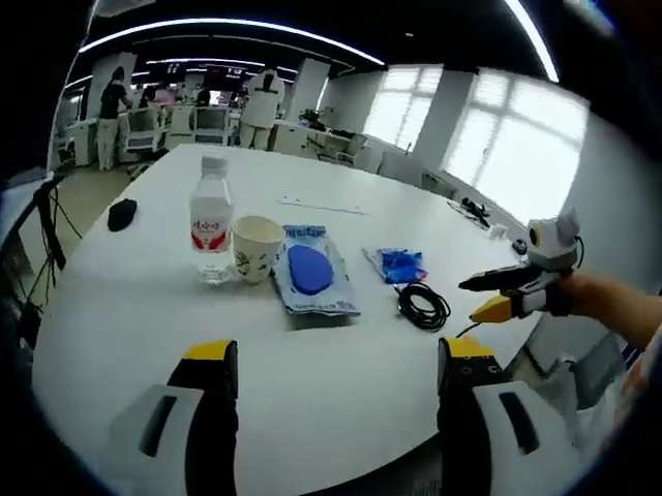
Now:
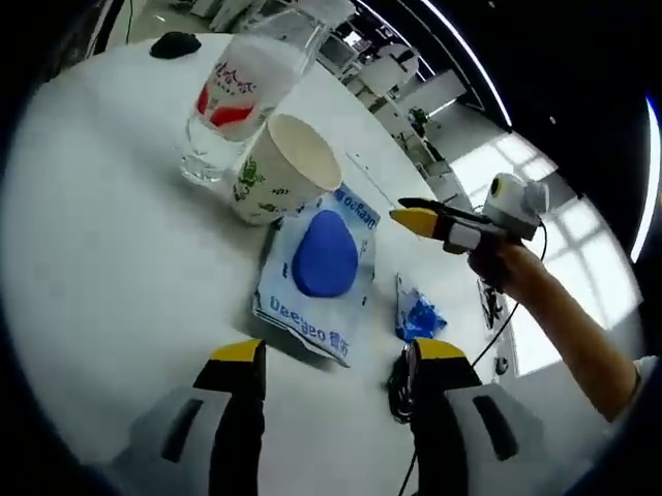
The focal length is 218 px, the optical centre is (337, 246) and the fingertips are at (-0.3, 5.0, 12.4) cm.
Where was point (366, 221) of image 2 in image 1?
[318, 235]
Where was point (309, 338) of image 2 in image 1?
[327, 310]
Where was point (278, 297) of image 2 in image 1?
[298, 303]
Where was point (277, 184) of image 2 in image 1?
[259, 254]
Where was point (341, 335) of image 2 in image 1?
[344, 300]
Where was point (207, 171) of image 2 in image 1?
[219, 272]
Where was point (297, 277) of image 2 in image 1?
[301, 289]
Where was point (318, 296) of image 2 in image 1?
[318, 291]
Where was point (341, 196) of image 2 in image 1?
[293, 233]
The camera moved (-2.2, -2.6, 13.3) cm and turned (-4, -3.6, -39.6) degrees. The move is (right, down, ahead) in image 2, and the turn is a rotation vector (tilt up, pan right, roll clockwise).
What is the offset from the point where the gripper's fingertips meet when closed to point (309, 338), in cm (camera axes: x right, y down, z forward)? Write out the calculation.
Match in image 1: (327, 310)
Lens distortion: too large to triangulate
Estimated depth ≈ 15.3 cm
Right of the camera ≈ -2.2 cm
Down from the camera ≈ 7.0 cm
Offset = (right, down, depth) - fingertips = (-2.2, 7.0, 15.3) - (-0.3, 5.0, 12.4) = (-1.9, 2.0, 2.9) cm
Would closing now pinch that exact spot? no
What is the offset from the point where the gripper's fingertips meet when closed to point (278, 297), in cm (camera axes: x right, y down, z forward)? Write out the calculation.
Match in image 1: (298, 303)
Lens distortion: small
Corrected for the turn = (298, 303) rotated by (4, 3.6, 39.6) degrees = (290, 255)
Disparity in y = 255 - 297 = -42 px
Pixels from centre = 255 - 246 = 9 px
Depth = (focal length * move down - pixels from centre * move ahead) / disparity = (218 * (-2.6) - 9 * 13.3) / (-42) = (-566.8 - 119.7) / (-42) = -686.5 / (-42) = 16.3 cm
Right of the camera ≈ -4.6 cm
Down from the camera ≈ 4.0 cm
Offset = (right, down, depth) - fingertips = (-4.6, 4.0, 16.3) - (-0.3, 5.0, 12.4) = (-4.3, -1.0, 3.9) cm
Would closing now pinch that exact spot? no
